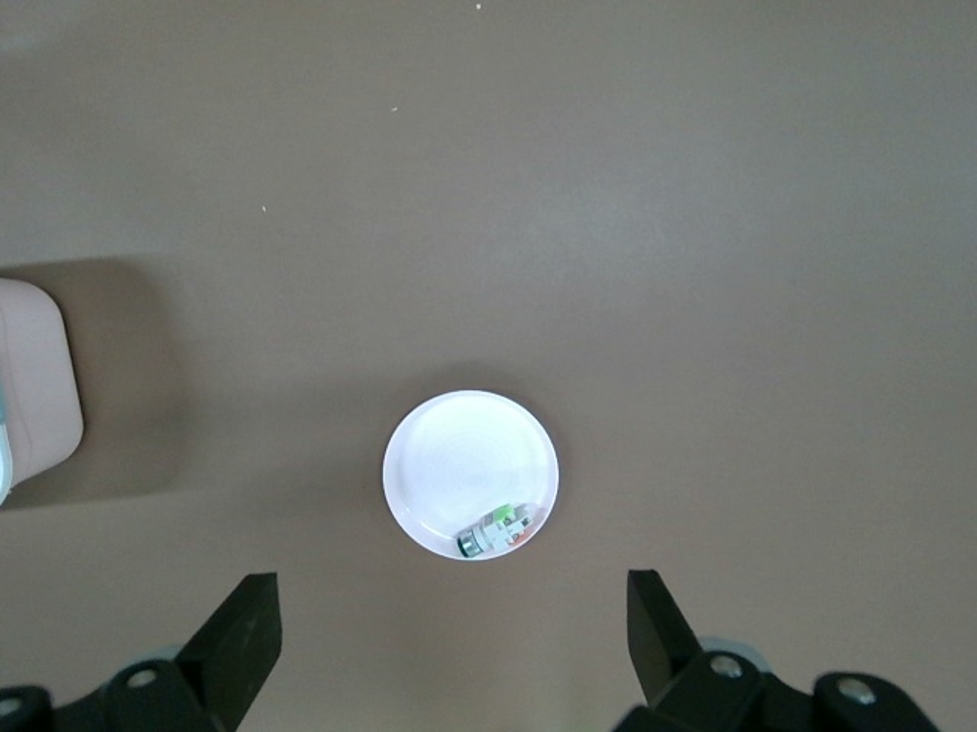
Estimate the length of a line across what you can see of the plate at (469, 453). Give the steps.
Real size ≈ 18.3 cm
Opposite edges: (383, 475), (557, 475)
Size in the image = 557 − 383 = 174 px
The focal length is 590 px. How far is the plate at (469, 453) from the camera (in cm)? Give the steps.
Depth = focal length × real size ÷ size in the image = 590 × 18.3 ÷ 174 = 62.1 cm
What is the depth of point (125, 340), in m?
0.62
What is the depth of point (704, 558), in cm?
64.6
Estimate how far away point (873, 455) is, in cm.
62.8
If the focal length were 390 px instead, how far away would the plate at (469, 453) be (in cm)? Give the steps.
Depth = focal length × real size ÷ size in the image = 390 × 18.3 ÷ 174 = 41.0 cm
